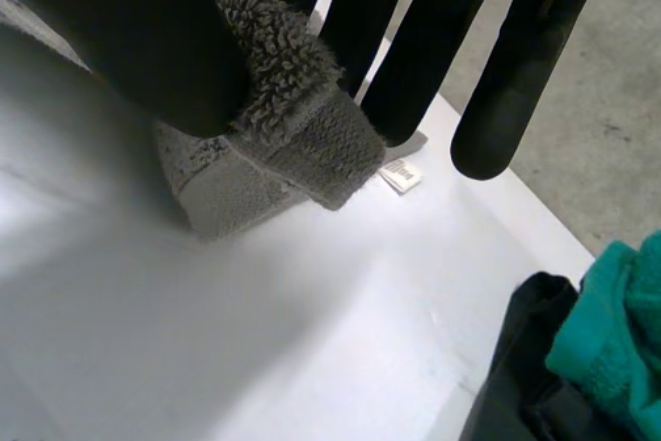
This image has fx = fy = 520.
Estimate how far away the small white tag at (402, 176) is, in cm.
36.2
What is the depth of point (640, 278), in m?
0.290
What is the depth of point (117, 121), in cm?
21.1
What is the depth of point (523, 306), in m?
0.334
